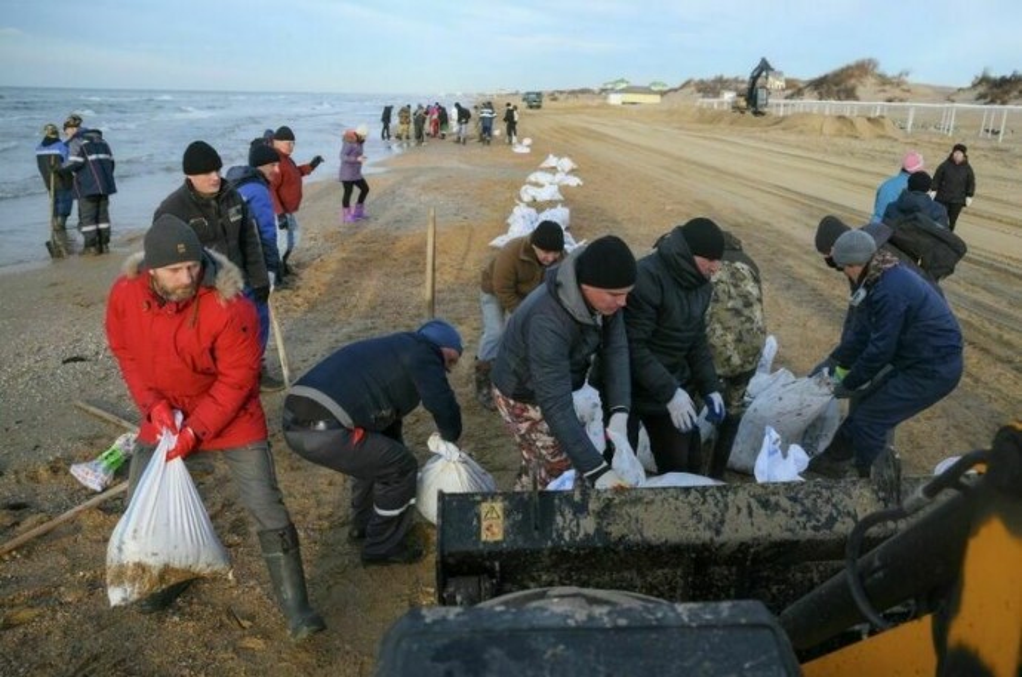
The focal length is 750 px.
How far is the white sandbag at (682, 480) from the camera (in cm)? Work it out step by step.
Edge pixels: (643, 482), (723, 482)
Actual size ≈ 35.8 cm
Apparent size = 723 - 643 = 80 px
Distance = focal length × actual size / apparent size = 750 × 35.8 / 80 = 335.6 cm
